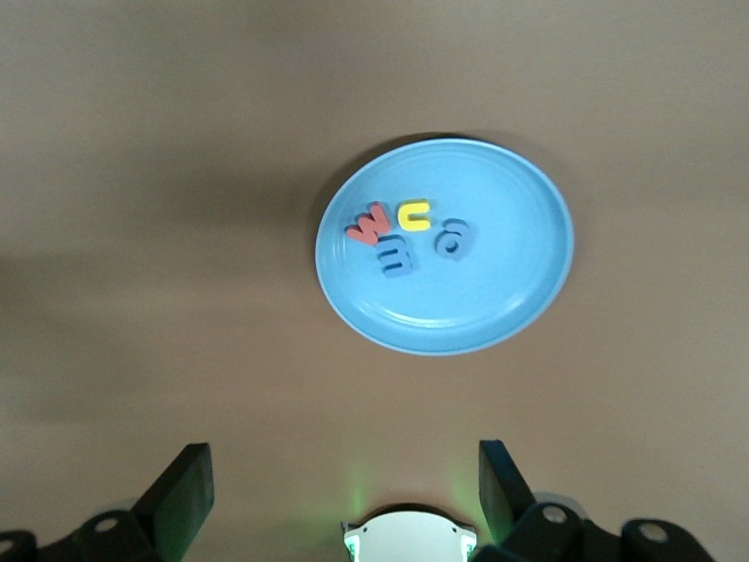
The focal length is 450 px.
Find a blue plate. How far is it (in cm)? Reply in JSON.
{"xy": [448, 281], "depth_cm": 38.4}
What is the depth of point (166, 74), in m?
0.301
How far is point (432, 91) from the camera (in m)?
0.303
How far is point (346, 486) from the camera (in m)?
0.587
